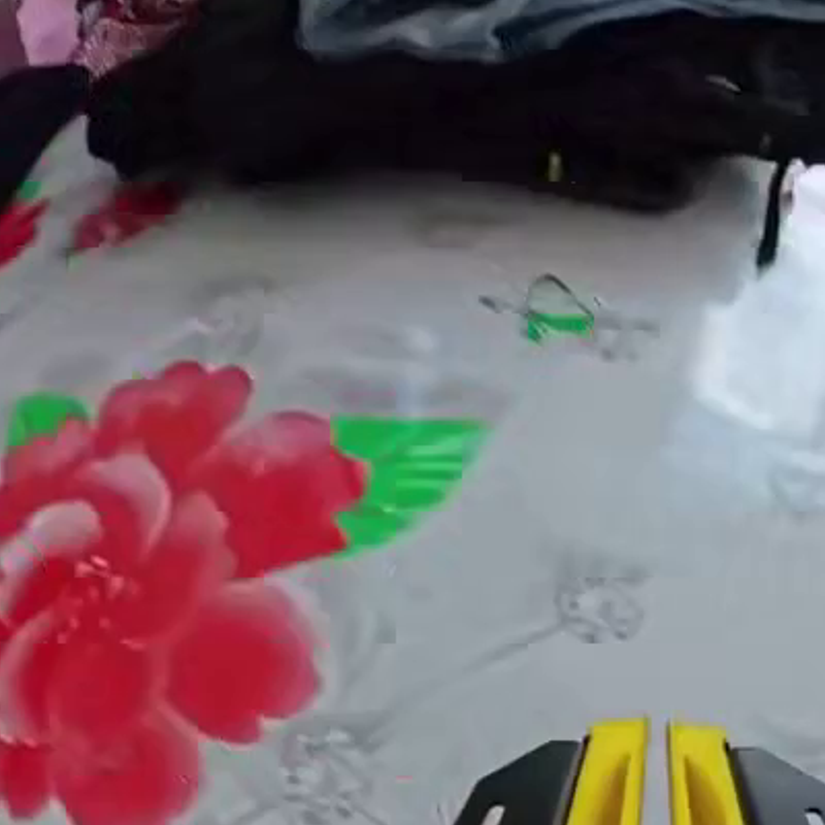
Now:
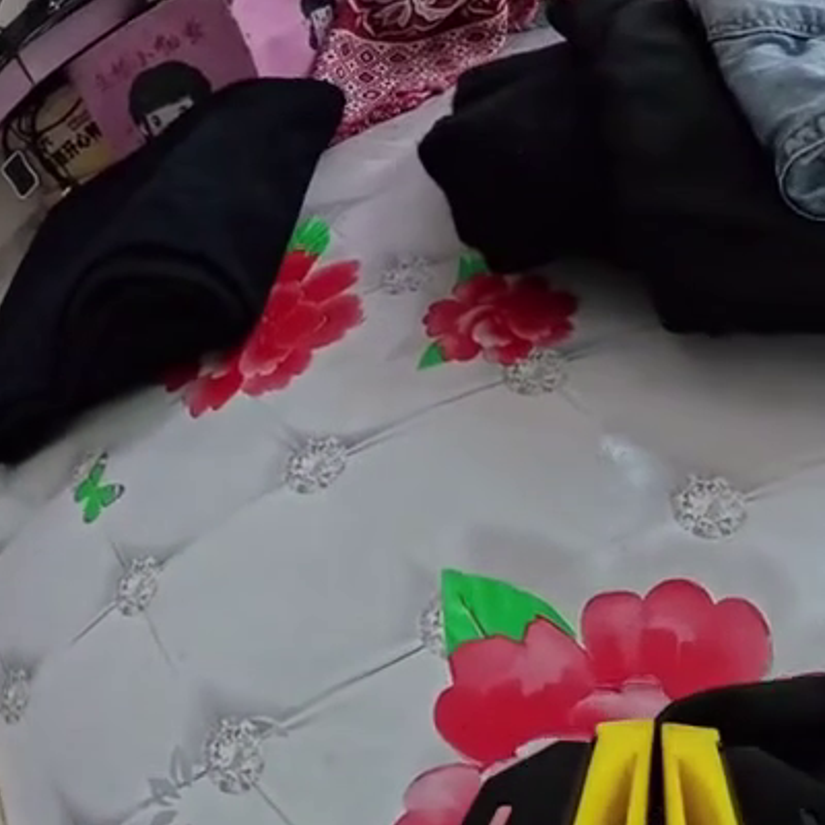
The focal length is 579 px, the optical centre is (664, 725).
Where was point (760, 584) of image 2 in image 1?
[259, 358]
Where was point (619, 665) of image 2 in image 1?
[122, 442]
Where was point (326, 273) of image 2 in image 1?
[28, 211]
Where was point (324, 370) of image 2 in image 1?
[1, 284]
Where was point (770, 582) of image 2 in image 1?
[269, 355]
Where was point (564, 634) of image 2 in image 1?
[89, 428]
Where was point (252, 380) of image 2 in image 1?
out of view
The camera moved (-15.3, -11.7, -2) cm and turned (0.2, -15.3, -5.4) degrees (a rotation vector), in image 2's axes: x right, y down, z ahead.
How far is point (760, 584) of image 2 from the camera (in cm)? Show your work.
Same point in image 1: (259, 358)
Lens distortion: too large to triangulate
Depth by eye ≈ 25.4 cm
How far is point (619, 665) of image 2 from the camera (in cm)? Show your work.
Same point in image 1: (122, 442)
Lens distortion: too large to triangulate
Depth by eye ≈ 24.3 cm
